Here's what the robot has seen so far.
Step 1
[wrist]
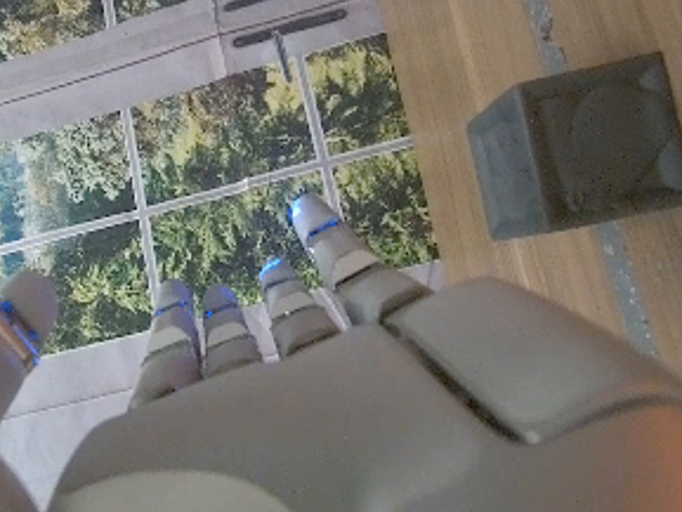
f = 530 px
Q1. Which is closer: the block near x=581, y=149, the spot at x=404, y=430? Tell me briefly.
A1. The spot at x=404, y=430 is in front.

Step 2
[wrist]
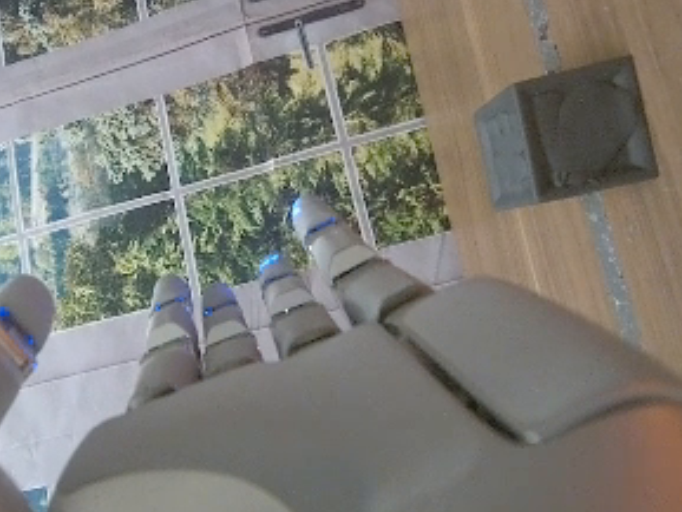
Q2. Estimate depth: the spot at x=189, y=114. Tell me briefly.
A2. Its depth is about 0.611 metres.

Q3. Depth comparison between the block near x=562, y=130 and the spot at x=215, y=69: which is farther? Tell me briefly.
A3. the spot at x=215, y=69

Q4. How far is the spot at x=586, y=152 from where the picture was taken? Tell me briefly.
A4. The camera is 0.284 metres from the spot at x=586, y=152.

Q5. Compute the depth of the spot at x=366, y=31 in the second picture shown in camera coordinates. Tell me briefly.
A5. Maybe 0.638 metres.

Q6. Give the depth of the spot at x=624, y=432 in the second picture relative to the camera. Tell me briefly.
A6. Roughly 0.064 metres from the viewpoint.

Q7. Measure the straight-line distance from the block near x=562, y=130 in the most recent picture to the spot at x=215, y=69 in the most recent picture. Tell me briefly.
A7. Approximately 0.450 metres.

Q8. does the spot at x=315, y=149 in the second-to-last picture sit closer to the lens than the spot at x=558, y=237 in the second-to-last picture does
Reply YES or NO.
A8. NO

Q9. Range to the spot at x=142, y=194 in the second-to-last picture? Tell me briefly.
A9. 0.540 metres from the camera.

